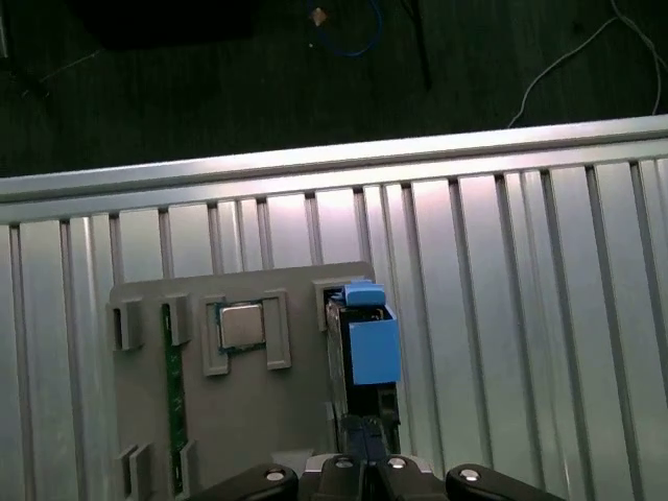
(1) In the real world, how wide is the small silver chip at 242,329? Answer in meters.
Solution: Looks like 0.032 m.
